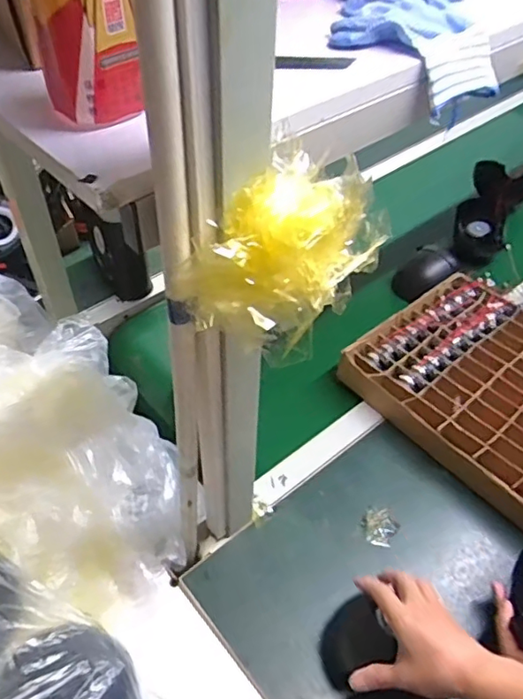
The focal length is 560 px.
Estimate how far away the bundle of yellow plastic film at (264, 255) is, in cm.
35.2
